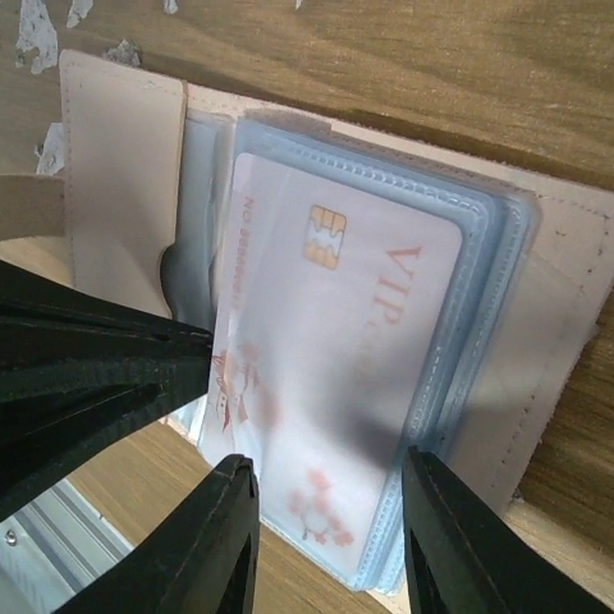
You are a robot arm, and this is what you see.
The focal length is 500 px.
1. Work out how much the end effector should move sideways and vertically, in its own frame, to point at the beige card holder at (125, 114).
5.7 centimeters left, 5.9 centimeters up
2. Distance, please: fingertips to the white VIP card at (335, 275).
4.0 centimeters
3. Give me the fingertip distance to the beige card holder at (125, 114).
11.2 centimeters
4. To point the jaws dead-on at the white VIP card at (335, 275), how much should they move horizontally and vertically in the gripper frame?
0.1 centimeters right, 3.4 centimeters up
